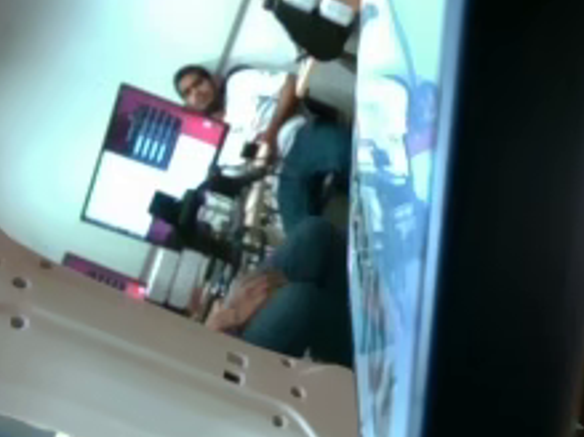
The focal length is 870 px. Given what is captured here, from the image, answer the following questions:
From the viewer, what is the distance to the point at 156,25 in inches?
158.12

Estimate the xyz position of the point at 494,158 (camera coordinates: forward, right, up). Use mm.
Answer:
(51, 12, 4)

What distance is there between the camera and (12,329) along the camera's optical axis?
34.4cm

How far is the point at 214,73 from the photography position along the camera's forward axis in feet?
13.028

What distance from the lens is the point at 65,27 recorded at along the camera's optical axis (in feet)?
13.446

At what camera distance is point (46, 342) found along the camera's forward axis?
34.7 cm

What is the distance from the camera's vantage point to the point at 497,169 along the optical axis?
0.051 m

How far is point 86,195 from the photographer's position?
404.3 cm

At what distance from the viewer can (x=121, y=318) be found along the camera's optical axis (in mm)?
363

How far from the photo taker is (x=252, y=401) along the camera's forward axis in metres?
0.363
